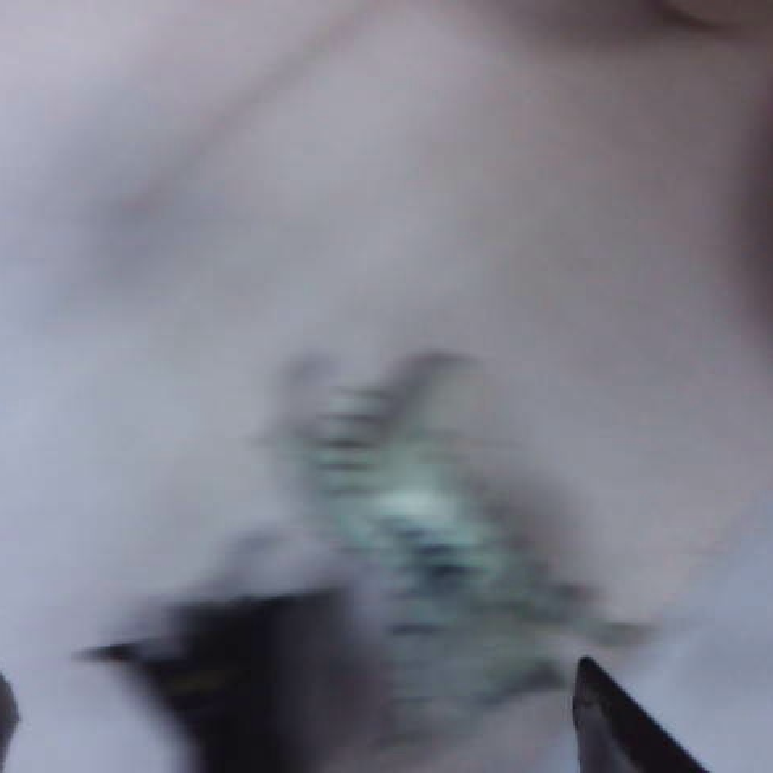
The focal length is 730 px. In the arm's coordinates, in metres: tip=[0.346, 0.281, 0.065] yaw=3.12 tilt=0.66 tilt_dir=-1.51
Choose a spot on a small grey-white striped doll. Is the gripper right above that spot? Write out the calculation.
Small grey-white striped doll: pixel (427, 540)
Spot straight below the gripper: (323, 620)
Offset right in the image ≈ 0.018 m
Offset up in the image ≈ 0.013 m
Image right, in the arm's axes = (cos(yaw), sin(yaw)) = (cos(3.12), sin(3.12)) = (-1.000, 0.022)
Image up, in the arm's axes = (-sin(yaw), cos(yaw)) = (-0.022, -1.000)
Move = offset right × image right + offset up × image up = 0.018 × (-1.000, 0.022) + 0.013 × (-0.022, -1.000) = (-0.018, -0.013) m
Target = tip + move = (0.346, 0.281) + (-0.018, -0.013) = (0.328, 0.268) m
Distance to move = √((-0.018)² + (-0.013)²) = 0.022 m
Lined up (within 0.02 m)? 0.022 ≥ 0.02, so no
